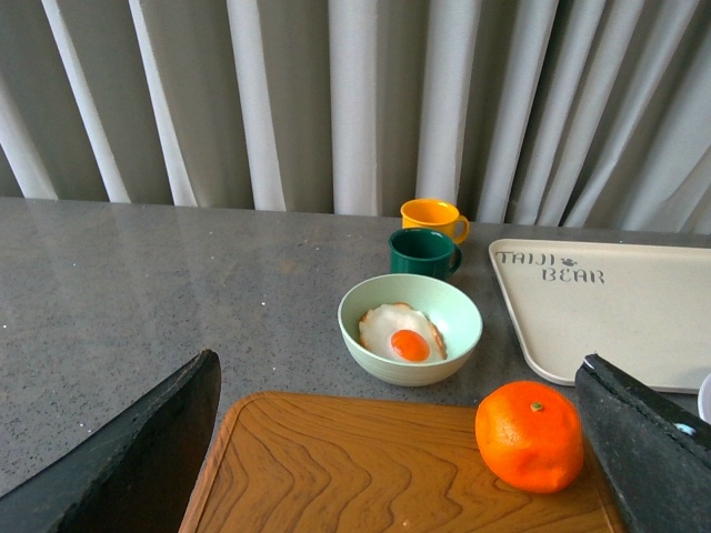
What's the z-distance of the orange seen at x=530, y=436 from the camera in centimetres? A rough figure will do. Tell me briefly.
Close to 28 centimetres.
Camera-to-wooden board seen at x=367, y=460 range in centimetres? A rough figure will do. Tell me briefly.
Looks like 33 centimetres.
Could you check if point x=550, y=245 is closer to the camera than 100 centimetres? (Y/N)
Y.
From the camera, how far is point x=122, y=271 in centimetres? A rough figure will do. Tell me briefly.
Maybe 56 centimetres.
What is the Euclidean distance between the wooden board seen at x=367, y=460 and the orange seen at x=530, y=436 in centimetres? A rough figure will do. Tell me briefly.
approx 12 centimetres
